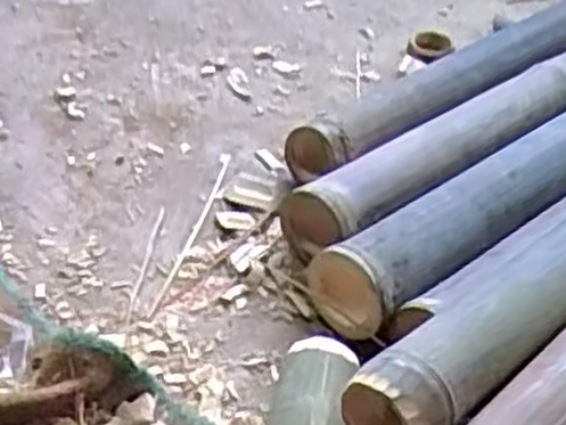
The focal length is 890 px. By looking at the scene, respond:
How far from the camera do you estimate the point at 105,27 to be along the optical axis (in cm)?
107.5

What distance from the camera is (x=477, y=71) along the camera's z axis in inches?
40.91

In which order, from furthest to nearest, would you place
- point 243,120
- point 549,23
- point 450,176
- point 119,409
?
point 549,23 → point 243,120 → point 450,176 → point 119,409

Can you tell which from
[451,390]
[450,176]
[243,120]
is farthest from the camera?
[243,120]

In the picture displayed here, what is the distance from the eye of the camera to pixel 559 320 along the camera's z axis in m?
0.675

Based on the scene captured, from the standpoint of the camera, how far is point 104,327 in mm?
737

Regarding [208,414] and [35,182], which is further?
[35,182]

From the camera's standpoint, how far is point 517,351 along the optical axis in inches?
25.47

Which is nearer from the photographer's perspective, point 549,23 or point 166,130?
point 166,130

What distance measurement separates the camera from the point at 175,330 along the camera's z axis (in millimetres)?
750

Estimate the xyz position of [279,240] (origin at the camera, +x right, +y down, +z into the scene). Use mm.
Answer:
(-4, 27, 852)

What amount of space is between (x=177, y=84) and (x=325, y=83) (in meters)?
0.182

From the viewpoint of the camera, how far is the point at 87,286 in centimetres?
76.5

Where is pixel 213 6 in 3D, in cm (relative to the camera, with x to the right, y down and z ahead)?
(-8.9, -26.2, 114.1)

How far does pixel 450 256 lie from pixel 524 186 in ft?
0.449

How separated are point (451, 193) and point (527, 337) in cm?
22.0

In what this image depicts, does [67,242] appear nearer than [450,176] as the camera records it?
Yes

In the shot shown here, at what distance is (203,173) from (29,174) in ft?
0.573

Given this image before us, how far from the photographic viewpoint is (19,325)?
710 mm

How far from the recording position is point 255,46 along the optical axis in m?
1.099

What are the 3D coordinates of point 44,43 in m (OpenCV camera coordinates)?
(-0.269, -0.191, 0.996)

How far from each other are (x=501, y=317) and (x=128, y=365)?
0.911 ft

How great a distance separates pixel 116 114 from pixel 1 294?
0.277 metres
